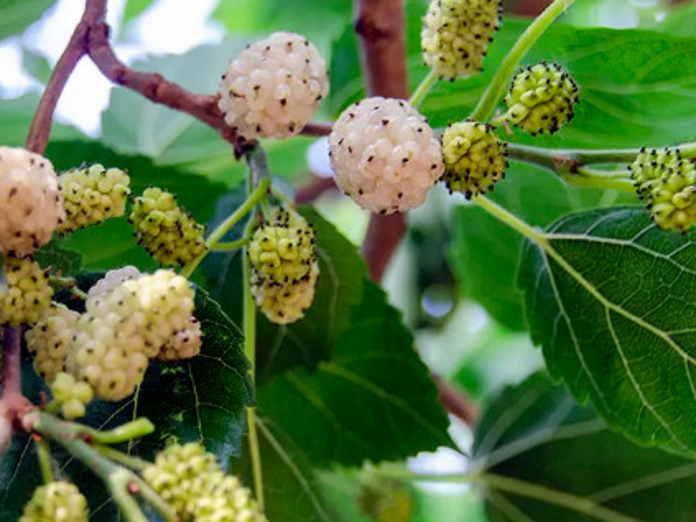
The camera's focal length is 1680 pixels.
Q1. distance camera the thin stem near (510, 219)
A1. Around 28.3 centimetres

